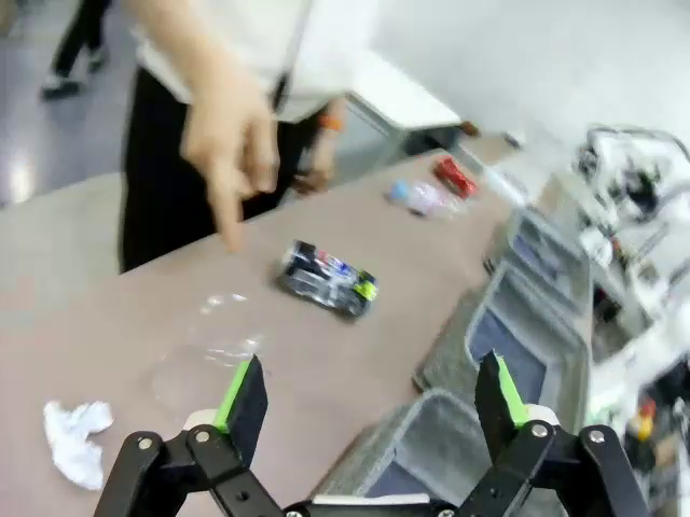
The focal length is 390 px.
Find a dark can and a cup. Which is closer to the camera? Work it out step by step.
Dark can: pixel (326, 278), depth ~ 43.9 cm
Cup: pixel (206, 361), depth ~ 34.0 cm
Depths: 34.0 < 43.9
Closer: cup
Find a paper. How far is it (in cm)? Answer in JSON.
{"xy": [76, 436], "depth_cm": 21.6}
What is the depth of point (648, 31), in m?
2.066
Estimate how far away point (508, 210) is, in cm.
98.4
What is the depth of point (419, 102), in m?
1.324
